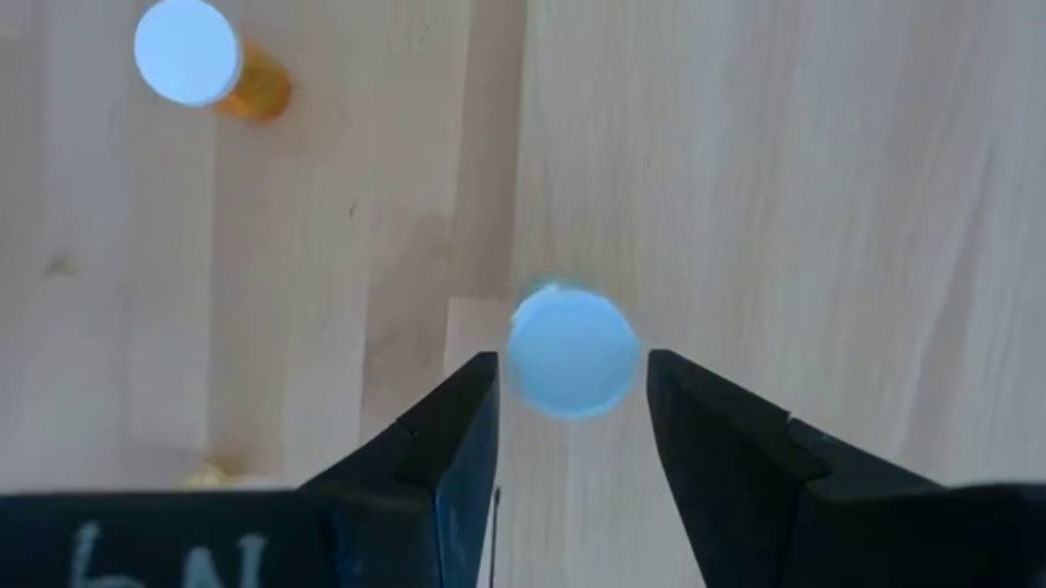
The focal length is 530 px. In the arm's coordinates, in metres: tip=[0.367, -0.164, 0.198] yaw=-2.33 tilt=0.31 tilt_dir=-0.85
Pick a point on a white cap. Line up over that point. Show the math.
White cap: at (187, 43)
Spot straight below the gripper: (570, 383)
Gap right in the image ≈ -0.156 m
Gap up in the image ≈ 0.124 m
Image right, in the arm's axes = (cos(yaw), sin(yaw)) = (cos(-2.33), sin(-2.33)) = (-0.688, -0.725)
Image up, in the arm's axes = (-sin(yaw), cos(yaw)) = (0.725, -0.688)
Move = gap right × image right + gap up × image up = -0.156 × (-0.688, -0.725) + 0.124 × (0.725, -0.688) = (0.197, 0.028) m
Target = tip + move = (0.367, -0.164) + (0.197, 0.028) = (0.564, -0.136) m
Distance to move = √(0.197² + 0.028²) = 0.199 m
Lined up before moving (within 0.02 m)? 0.199 ≥ 0.02, so no
